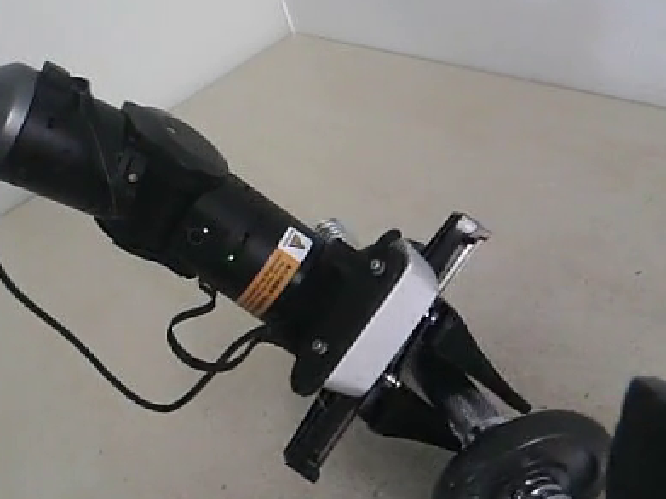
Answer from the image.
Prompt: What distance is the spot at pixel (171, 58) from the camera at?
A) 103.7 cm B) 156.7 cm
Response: A)

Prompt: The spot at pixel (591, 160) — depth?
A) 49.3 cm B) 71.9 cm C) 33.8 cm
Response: B)

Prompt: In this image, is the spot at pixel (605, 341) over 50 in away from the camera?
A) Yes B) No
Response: B)

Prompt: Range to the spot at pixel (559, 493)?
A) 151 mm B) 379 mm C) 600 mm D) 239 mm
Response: B)

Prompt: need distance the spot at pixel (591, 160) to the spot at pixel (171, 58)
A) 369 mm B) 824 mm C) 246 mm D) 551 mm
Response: D)

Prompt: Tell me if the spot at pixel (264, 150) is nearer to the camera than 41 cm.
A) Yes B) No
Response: B)

